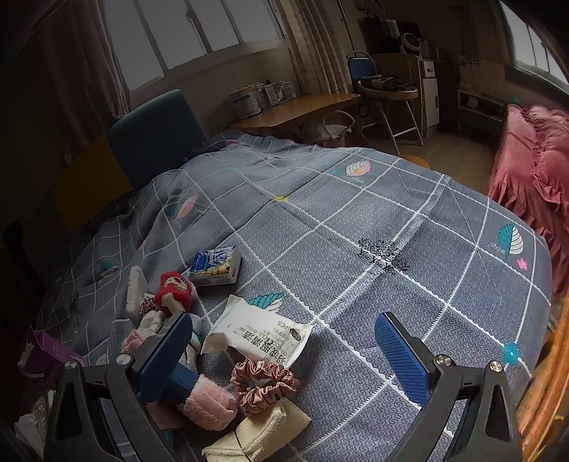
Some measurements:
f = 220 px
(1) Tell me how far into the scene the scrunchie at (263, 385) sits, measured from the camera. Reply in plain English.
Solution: Maybe 15.9 cm.
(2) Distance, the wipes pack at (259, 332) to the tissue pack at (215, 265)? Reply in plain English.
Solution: My estimate is 13.5 cm.
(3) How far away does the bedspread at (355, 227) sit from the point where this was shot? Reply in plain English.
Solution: That's 30.2 cm.
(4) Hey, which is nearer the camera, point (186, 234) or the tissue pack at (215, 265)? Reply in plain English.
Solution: It's the tissue pack at (215, 265).
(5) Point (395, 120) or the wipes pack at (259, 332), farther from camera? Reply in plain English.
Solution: The more distant is point (395, 120).
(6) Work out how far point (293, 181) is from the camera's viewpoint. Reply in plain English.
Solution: 42.9 cm, roughly.
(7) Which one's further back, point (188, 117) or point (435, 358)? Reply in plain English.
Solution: Point (188, 117) is farther.
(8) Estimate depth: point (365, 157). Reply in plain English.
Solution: Point (365, 157) sits about 42.8 cm away.
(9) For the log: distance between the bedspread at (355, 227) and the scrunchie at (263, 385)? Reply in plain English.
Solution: It comes to 23.8 cm.
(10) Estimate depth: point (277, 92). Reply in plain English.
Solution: It's 105.5 cm away.
